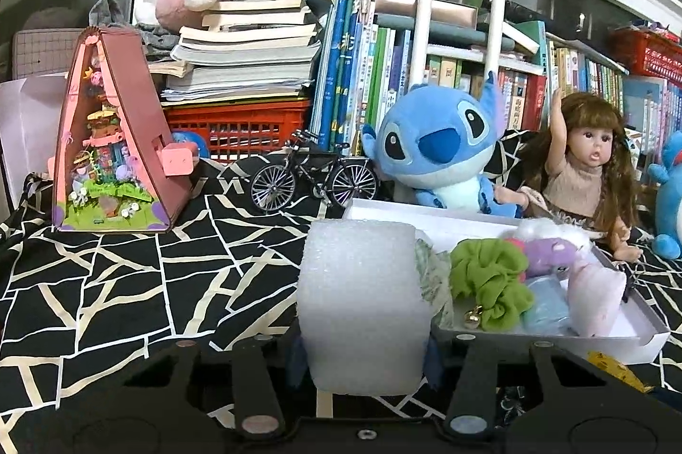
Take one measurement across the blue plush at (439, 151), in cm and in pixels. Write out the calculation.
True size: about 15.3 cm
Edge pixels: (372, 159), (496, 145)
Size in pixels = sqrt((496 - 372)^2 + (159 - 145)^2) = 125 px
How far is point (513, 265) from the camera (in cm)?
28.1
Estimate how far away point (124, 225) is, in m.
0.353
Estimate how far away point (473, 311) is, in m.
0.265
